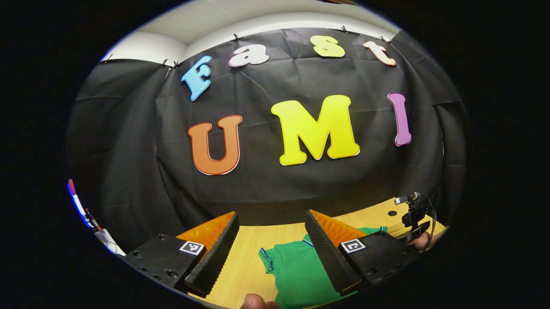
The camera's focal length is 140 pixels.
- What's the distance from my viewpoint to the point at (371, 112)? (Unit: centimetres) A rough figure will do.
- The point at (371, 112) is at a depth of 52 centimetres.
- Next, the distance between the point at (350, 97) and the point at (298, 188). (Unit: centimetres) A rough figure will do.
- Going straight from the point at (350, 97) to the point at (298, 188) covers 56 centimetres.
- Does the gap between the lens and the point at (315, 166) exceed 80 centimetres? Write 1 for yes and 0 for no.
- 0
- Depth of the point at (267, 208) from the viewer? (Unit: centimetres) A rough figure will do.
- In this image, the depth of the point at (267, 208) is roughly 62 centimetres.
